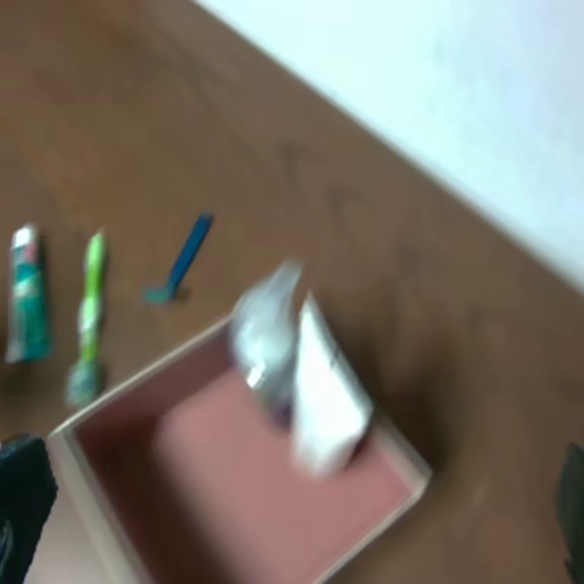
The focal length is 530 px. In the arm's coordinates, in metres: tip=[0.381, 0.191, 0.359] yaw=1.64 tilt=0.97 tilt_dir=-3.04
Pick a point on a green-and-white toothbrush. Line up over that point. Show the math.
Green-and-white toothbrush: pixel (83, 380)
Spot straight below the gripper: (319, 577)
Offset right in the picture ≈ -0.210 m
Offset up in the picture ≈ 0.154 m
Picture right, in the arm's axes = (cos(yaw), sin(yaw)) = (cos(1.64), sin(1.64)) = (-0.069, 0.998)
Picture up, in the arm's axes = (-sin(yaw), cos(yaw)) = (-0.998, -0.069)
Move = offset right * picture right + offset up * picture up = -0.210 * (-0.069, 0.998) + 0.154 * (-0.998, -0.069) = (-0.139, -0.220) m
Goal = tip + move = (0.381, 0.191) + (-0.139, -0.220) = (0.242, -0.029) m
Distance to move = sqrt((-0.139)^2 + (-0.220)^2) = 0.260 m
Lined up to begin with (within 0.02 m)? 0.260 >= 0.02, so no
